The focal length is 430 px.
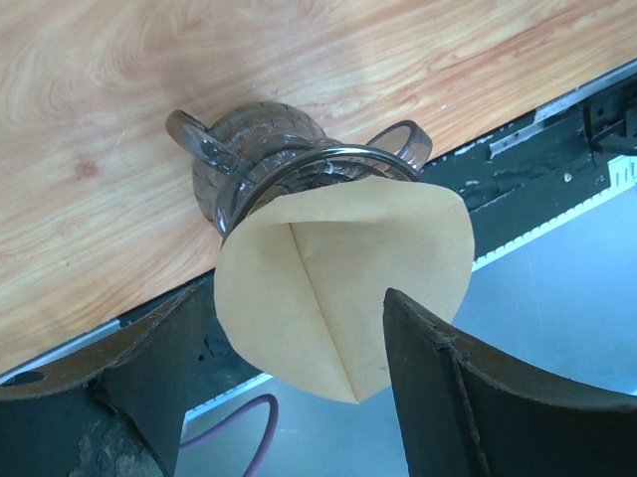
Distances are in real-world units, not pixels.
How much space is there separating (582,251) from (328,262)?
0.404m

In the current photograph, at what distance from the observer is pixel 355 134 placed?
357mm

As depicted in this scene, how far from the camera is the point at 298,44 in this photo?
0.316 m

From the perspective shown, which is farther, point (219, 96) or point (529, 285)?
point (529, 285)

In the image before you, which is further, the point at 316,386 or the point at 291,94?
the point at 291,94

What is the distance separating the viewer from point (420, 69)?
35.3cm

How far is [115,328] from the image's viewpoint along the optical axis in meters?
0.351

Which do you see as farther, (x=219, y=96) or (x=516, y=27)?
(x=516, y=27)

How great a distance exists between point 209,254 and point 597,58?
1.285 ft

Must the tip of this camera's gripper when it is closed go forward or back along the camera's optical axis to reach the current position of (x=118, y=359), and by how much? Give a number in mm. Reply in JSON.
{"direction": "back", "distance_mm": 69}

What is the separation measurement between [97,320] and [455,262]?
0.291 meters

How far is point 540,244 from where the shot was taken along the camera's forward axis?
46.6 centimetres

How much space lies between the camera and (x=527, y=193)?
43.1cm

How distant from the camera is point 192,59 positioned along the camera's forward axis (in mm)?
297

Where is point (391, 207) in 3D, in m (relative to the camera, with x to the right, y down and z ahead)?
(0.031, -0.013, 0.184)

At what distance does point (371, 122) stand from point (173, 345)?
29.0 cm

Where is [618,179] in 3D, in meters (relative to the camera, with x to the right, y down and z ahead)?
(0.313, -0.062, 0.463)

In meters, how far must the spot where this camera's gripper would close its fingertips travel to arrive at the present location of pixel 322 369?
0.056

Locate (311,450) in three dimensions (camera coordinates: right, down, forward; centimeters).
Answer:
(-0.9, 23.8, 47.8)

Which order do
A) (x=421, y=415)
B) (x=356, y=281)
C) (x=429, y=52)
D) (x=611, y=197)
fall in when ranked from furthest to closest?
(x=611, y=197) → (x=429, y=52) → (x=356, y=281) → (x=421, y=415)

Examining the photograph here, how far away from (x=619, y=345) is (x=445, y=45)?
477 millimetres

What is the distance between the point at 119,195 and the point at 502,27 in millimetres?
335

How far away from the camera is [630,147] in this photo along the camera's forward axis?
0.435 metres

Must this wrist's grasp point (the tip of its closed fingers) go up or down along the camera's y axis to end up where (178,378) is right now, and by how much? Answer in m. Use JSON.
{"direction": "down", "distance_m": 0.018}

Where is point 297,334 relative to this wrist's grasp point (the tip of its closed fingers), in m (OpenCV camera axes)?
(0.000, 0.023, 0.038)

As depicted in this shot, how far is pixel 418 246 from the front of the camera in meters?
0.198

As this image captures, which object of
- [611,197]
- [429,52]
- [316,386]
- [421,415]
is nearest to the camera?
[421,415]
